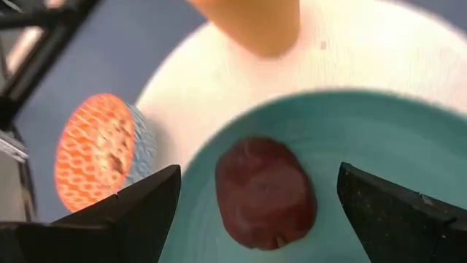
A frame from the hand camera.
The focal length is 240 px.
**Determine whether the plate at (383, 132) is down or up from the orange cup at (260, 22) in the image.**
down

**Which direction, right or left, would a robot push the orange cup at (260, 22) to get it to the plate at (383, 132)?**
right

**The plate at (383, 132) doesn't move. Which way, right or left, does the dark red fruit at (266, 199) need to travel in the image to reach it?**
right

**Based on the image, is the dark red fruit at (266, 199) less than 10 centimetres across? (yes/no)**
Yes

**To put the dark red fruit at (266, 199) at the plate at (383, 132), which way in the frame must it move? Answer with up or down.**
up

